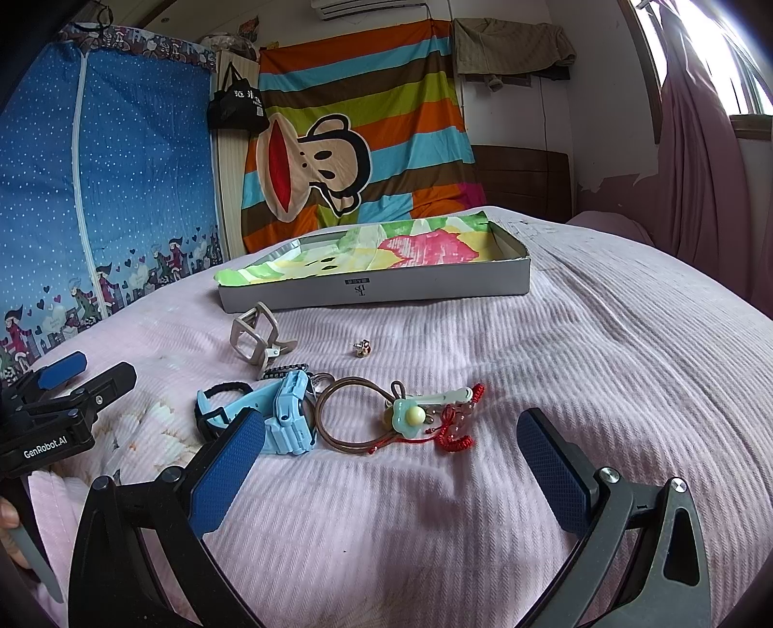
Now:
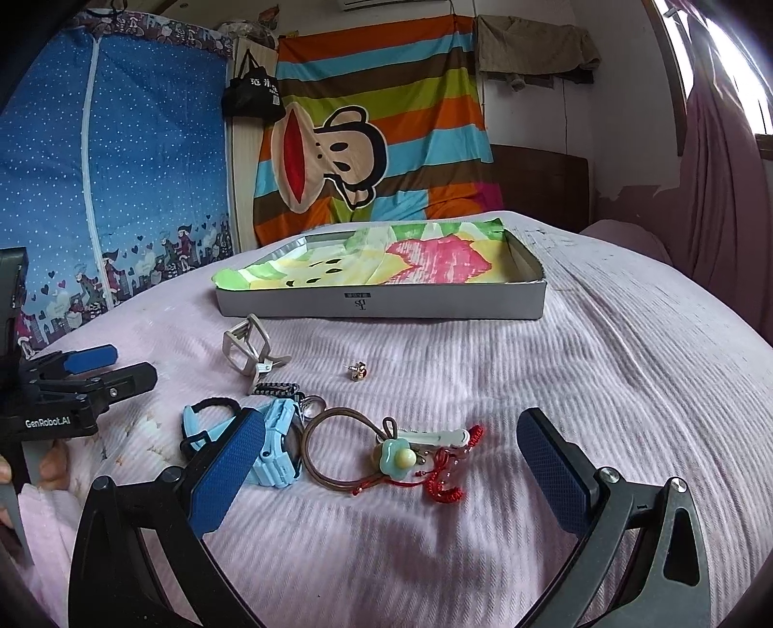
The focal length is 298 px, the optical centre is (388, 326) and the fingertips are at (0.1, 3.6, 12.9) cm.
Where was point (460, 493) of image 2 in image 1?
[470, 440]
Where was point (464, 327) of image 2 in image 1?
[457, 305]
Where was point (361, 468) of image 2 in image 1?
[374, 432]
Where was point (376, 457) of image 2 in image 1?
[387, 418]
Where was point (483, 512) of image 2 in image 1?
[494, 455]
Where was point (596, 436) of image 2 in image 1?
[589, 380]
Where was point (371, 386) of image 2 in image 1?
[376, 360]
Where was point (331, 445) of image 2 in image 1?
[343, 414]
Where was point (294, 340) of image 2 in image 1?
[299, 328]
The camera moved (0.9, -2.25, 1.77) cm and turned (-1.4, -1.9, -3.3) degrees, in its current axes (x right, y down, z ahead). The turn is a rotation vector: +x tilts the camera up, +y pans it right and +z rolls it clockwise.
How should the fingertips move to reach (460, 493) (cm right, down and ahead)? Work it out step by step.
Same point in image 1: (470, 440)
Lens distortion: too large to triangulate
Depth ≈ 12.4 cm
Right of the camera ≈ 3.5 cm
Down from the camera ≈ 8.1 cm
From the fingertips = (right, down, depth) - fingertips = (3.5, 8.1, 12.4) - (0.1, 3.6, 12.9) = (3.4, 4.5, -0.5) cm
Would closing now pinch that exact spot? no
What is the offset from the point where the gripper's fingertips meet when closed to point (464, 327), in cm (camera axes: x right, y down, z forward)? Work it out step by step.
Same point in image 1: (457, 305)
Lens distortion: small
With the camera's turn undone = (457, 305) rotated by (1.4, 1.9, 3.3) degrees = (469, 302)
Parallax in y = 302 - 327 = -25 px
Pixels from centre = 302 - 326 = -24 px
Depth = (focal length × move down - pixels from centre × move ahead) / parallax = (298 × (-2.25) - (-24) × 1.77) / (-25) = (-670.5 - (-42.48)) / (-25) = -628.02 / (-25) = 25.1 cm
Right of the camera ≈ 6.6 cm
Down from the camera ≈ 0.1 cm
From the fingertips = (right, down, depth) - fingertips = (6.6, 0.1, 25.1) - (0.1, 3.6, 12.9) = (6.5, -3.5, 12.2) cm
Would closing now pinch that exact spot? no
